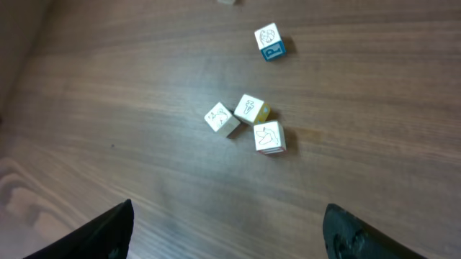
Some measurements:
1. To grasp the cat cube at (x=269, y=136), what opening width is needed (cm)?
3.4 centimeters
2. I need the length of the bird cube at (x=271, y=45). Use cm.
4.3 centimeters
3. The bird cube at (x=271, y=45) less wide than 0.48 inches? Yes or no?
No
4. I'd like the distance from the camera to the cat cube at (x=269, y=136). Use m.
0.265 meters
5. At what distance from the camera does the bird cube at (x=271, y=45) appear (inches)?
11.7 inches
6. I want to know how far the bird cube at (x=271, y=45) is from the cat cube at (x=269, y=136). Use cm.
11.9 centimeters
